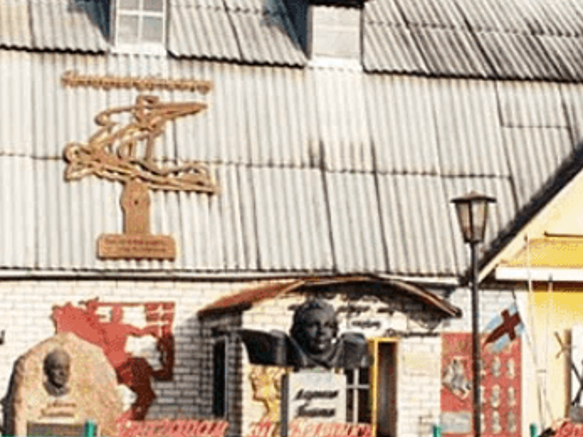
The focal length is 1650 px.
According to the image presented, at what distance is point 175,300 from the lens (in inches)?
900

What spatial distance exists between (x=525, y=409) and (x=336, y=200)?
4070mm

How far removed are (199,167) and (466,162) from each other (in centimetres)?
424

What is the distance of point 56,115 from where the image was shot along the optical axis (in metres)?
23.8

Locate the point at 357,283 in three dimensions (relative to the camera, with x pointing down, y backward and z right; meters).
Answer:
(0.86, -22.02, 0.87)

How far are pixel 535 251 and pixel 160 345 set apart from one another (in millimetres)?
5655

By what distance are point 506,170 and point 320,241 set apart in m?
3.52

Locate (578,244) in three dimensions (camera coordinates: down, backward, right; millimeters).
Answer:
(385, -24395, 4215)

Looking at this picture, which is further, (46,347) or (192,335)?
(192,335)

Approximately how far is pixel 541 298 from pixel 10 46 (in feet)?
28.2

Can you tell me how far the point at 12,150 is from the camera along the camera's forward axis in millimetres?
23267

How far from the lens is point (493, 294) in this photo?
23932 mm

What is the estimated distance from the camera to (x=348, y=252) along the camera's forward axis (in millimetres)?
23637

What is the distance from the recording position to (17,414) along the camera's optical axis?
59.5 feet

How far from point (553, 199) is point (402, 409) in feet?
13.6

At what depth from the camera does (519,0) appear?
2861 cm

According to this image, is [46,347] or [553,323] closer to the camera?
[46,347]

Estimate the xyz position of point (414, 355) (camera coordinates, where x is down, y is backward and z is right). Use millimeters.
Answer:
(1844, -22235, 1650)

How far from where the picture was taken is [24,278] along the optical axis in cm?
2232

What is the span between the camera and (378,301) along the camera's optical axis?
22.2 metres
